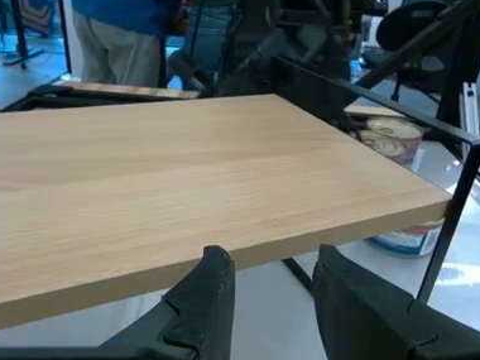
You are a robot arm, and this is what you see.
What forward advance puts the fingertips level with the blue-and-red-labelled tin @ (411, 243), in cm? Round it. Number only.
28

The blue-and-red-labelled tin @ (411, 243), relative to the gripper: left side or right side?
right

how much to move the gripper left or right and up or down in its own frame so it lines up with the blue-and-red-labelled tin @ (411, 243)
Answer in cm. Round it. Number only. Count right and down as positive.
(17, 13)

